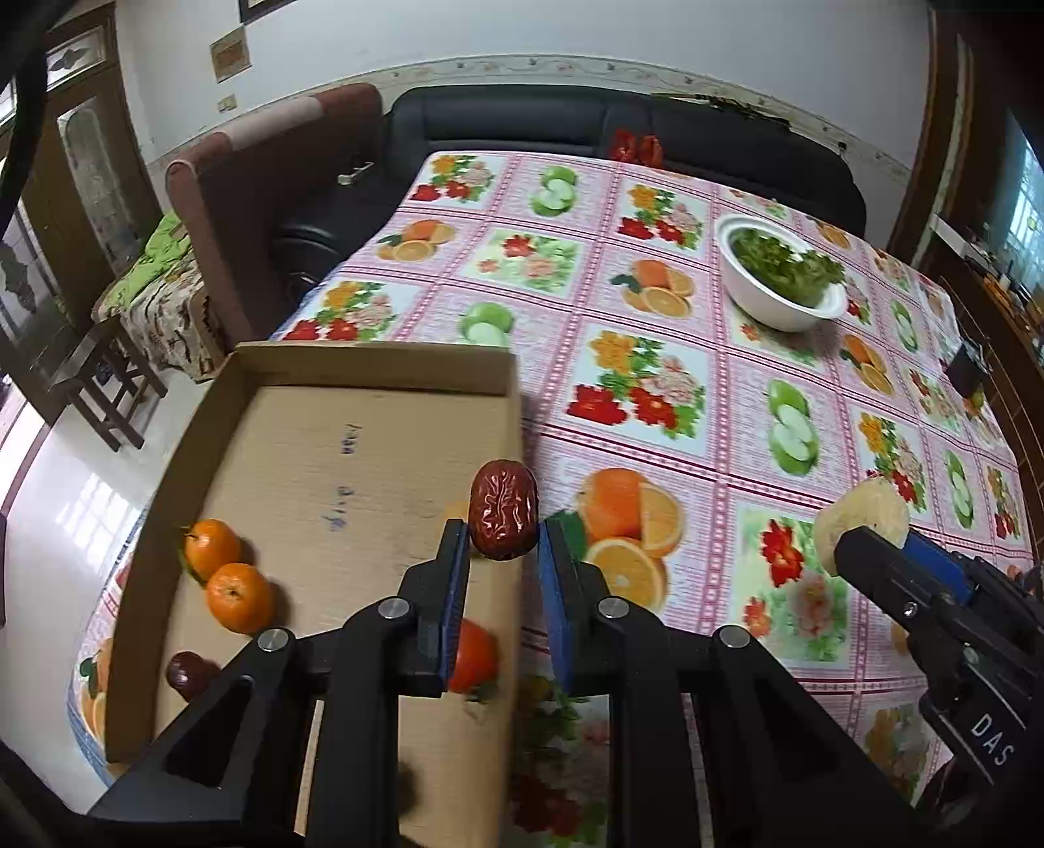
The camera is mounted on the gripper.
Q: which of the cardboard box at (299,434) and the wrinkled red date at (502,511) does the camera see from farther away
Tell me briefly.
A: I think the cardboard box.
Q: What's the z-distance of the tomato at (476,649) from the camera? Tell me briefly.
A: 14.5 cm from the camera.
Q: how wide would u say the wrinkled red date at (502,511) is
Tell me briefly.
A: I'd put it at 2.1 cm.
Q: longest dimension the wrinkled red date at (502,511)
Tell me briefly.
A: Estimated 3.2 cm.
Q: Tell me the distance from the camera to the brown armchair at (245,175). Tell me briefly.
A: Looks like 85.4 cm.
